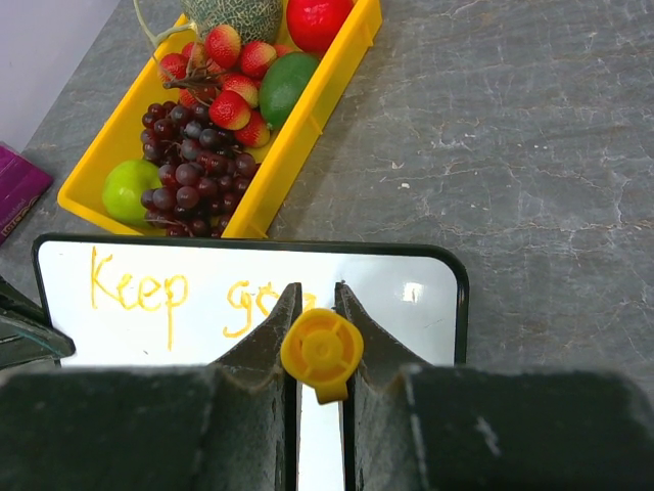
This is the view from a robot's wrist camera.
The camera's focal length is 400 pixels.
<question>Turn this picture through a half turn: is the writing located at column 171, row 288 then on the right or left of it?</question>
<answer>Right</answer>
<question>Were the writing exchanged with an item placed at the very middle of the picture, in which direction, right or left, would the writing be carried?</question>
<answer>Right</answer>
